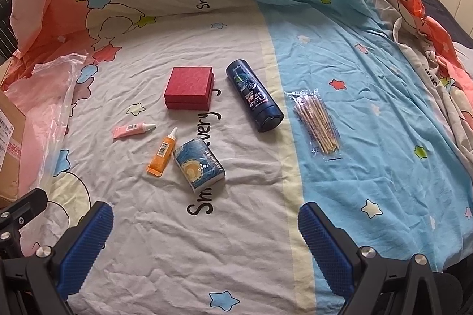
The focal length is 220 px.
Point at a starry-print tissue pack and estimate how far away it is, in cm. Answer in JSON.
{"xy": [199, 165], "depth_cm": 28.1}
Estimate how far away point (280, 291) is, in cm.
20.8
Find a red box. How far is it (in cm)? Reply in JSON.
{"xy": [189, 89], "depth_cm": 33.5}
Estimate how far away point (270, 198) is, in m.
0.271
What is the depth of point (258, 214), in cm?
26.4
